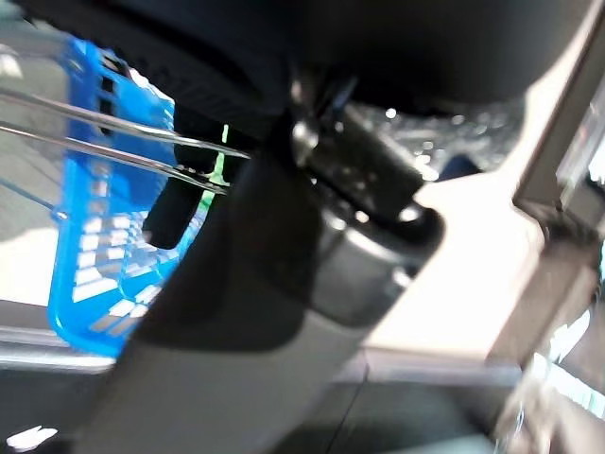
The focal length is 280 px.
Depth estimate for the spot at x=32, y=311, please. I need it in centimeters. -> 48.2 cm
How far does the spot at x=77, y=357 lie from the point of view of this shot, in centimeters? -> 42.9 cm
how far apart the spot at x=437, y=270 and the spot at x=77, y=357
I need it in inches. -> 34.2 in
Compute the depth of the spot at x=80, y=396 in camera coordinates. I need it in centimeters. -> 42.1 cm
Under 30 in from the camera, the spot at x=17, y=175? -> Yes
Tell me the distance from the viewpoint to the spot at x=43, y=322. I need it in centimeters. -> 48.7 cm
